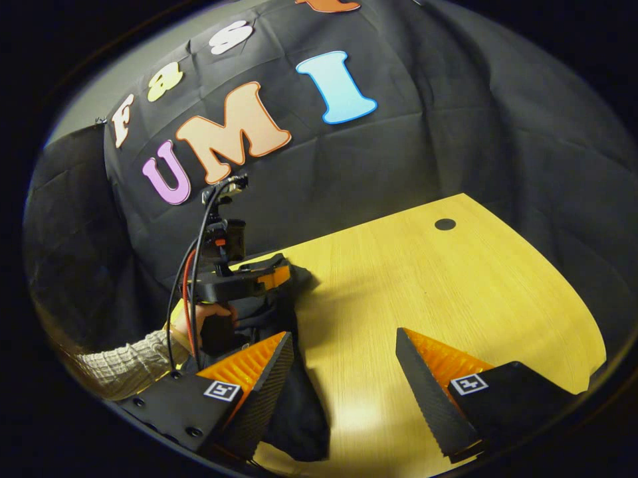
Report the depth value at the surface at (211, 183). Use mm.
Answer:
718 mm
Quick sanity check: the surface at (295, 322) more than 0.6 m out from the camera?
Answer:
No
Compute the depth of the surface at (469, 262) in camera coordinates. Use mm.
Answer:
365 mm
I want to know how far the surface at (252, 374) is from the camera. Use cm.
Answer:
8.6 cm
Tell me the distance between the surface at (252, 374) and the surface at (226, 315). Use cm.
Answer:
19.9 cm
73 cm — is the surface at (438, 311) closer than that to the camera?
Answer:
Yes
